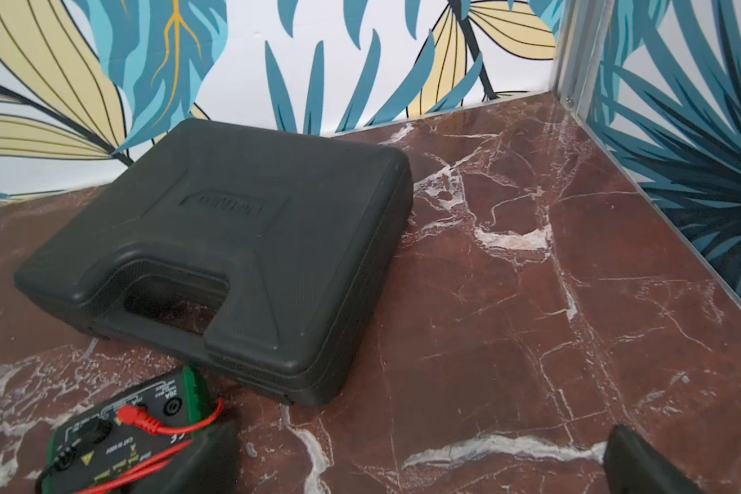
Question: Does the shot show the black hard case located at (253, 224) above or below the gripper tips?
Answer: above

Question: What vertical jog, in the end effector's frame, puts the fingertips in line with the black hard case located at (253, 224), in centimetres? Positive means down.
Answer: 2.8

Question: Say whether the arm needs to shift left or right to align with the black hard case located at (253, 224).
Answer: left

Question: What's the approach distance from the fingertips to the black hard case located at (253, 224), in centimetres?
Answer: 17.4

